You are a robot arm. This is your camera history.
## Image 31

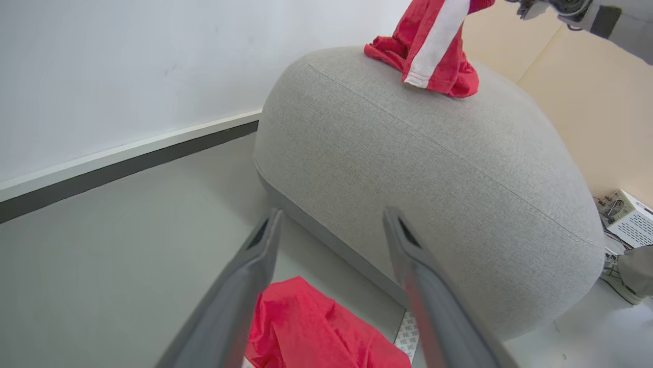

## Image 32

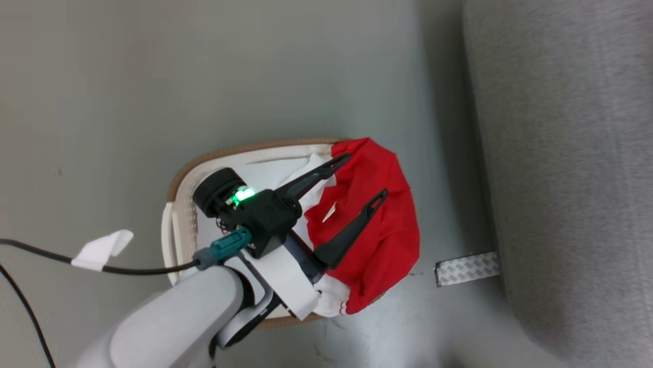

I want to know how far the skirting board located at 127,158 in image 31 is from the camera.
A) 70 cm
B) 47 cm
B)
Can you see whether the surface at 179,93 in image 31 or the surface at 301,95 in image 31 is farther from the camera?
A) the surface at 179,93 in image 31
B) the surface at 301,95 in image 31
A)
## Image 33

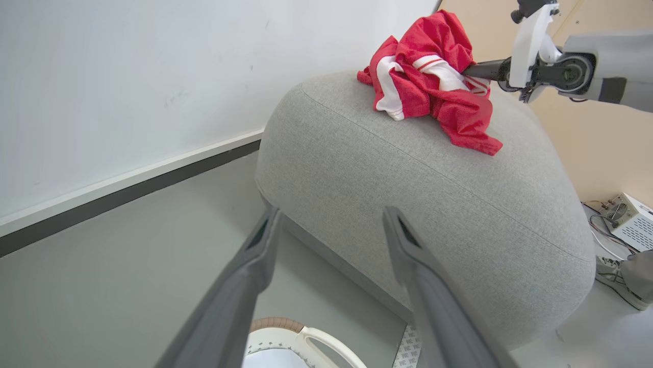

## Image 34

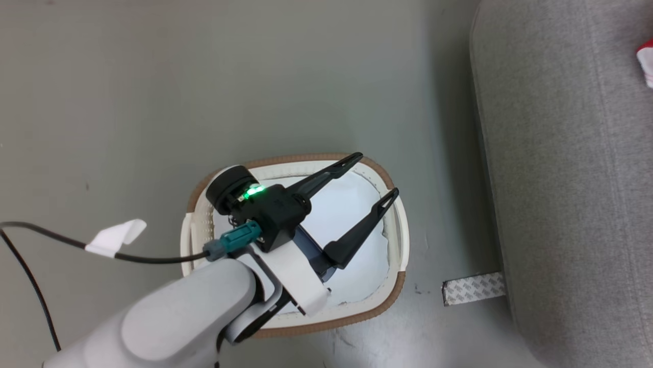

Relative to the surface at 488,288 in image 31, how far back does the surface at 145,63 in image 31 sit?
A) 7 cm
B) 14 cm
A)
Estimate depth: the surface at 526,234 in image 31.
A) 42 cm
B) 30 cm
B)
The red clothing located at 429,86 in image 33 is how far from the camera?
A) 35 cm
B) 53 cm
A)
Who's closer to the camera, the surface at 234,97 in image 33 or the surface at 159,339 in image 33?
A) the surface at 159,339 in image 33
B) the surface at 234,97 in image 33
A)
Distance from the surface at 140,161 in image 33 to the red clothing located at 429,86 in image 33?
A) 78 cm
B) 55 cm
B)
